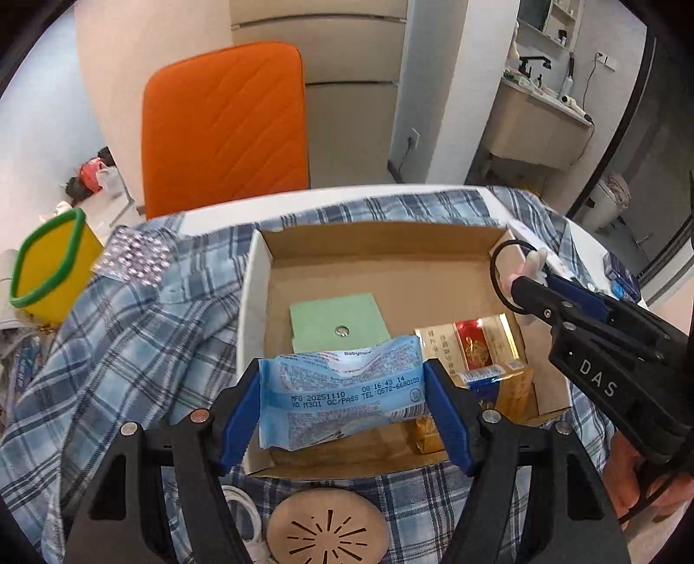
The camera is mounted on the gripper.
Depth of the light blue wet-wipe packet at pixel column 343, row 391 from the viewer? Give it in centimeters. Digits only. 9.7
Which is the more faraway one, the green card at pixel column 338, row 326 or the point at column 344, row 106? point at column 344, row 106
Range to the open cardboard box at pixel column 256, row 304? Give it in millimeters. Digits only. 193
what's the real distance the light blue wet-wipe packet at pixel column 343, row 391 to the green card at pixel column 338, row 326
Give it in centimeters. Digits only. 9.8
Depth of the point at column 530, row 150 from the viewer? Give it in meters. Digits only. 1.037
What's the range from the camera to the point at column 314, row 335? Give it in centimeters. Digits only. 18.7
